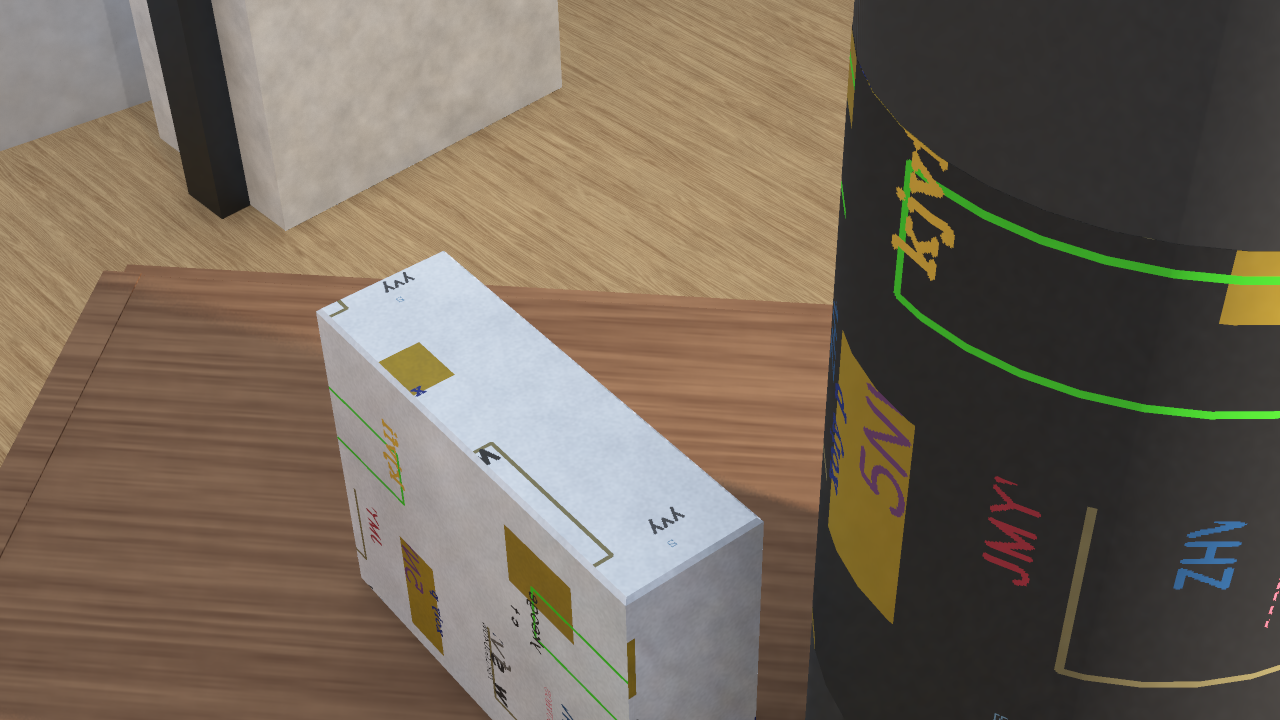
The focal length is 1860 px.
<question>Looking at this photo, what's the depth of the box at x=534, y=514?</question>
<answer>The camera is 11.5 inches from the box at x=534, y=514.</answer>
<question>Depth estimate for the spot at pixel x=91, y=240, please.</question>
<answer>102.1 inches or so.</answer>
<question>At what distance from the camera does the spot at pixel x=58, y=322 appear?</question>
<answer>96.8 inches from the camera.</answer>
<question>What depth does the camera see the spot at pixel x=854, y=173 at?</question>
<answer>Roughly 9.6 inches.</answer>
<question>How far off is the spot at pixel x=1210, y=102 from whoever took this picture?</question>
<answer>Looks like 7.6 inches.</answer>
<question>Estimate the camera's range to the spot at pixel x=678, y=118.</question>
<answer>Its depth is about 110.1 inches.</answer>
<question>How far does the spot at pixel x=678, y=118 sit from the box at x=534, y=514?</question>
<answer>Estimated: 99.9 inches.</answer>
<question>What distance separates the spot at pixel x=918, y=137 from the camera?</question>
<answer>Approximately 8.7 inches.</answer>
